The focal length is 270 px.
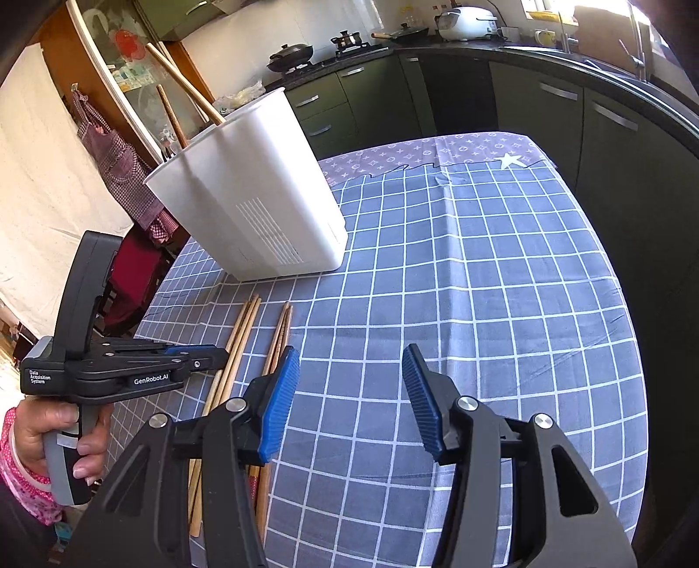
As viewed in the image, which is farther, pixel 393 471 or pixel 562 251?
pixel 562 251

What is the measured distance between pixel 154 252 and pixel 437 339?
5.202 feet

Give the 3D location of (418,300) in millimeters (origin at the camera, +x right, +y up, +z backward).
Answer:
(52, -9, -195)

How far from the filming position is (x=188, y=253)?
0.407 meters

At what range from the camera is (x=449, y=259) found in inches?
8.08

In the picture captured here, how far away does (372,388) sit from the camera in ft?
0.554

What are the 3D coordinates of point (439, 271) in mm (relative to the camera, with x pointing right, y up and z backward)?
(72, 14, -203)

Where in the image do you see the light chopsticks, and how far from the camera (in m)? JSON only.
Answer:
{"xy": [238, 341], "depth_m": 0.234}

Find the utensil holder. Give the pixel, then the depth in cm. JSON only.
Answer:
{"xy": [262, 196], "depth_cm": 18.0}

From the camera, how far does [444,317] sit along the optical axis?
17.9 cm

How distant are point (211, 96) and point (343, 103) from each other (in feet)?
3.546

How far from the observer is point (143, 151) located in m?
0.832

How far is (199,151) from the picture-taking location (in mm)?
147

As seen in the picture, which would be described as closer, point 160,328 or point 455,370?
point 455,370

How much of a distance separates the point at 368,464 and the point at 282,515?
73 millimetres

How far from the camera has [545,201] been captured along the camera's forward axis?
0.204 m

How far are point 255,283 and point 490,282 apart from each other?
9.00 inches

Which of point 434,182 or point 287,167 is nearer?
point 287,167

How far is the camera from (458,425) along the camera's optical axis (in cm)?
7.0
